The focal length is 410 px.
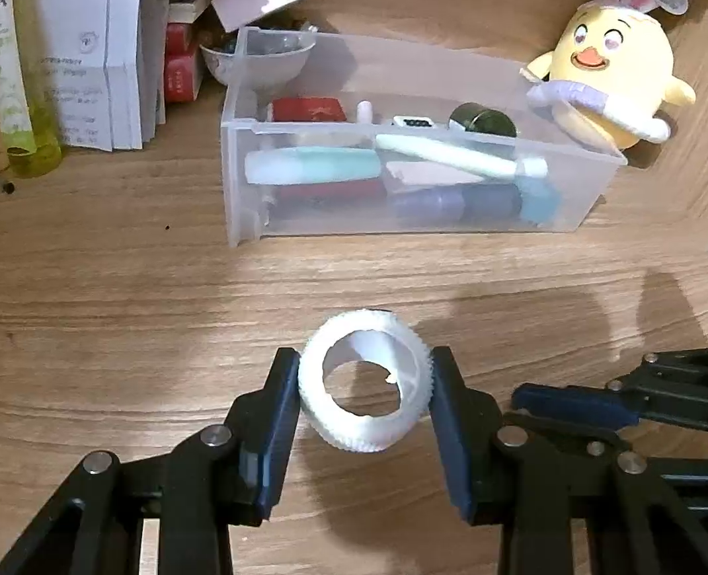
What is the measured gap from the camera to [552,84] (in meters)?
0.347

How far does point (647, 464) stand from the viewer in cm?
6.1

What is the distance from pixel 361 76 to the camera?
0.998ft

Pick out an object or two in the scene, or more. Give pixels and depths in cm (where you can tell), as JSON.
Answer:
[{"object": "bowl", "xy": [267, 61], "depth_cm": 27.9}, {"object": "clear plastic bin", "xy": [595, 190]}, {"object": "white ribbed ring", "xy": [363, 384]}]

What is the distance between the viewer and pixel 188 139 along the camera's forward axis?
27.9 centimetres

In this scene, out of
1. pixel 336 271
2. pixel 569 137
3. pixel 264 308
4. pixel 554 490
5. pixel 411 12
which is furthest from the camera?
pixel 411 12

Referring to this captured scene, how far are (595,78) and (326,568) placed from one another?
45.0 cm

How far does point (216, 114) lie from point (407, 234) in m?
0.196

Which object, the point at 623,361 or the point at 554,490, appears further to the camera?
the point at 623,361

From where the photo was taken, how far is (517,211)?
0.810 ft

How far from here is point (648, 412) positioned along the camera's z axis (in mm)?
135

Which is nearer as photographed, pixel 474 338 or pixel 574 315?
pixel 474 338

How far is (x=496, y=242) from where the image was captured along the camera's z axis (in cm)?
25.6

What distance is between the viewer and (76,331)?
0.166 m

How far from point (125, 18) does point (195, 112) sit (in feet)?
0.407

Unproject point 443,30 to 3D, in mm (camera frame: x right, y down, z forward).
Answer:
(99, -286, 380)

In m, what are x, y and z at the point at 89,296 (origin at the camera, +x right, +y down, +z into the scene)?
(-0.138, 0.007, 0.180)

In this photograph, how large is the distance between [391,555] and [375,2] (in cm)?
45.0
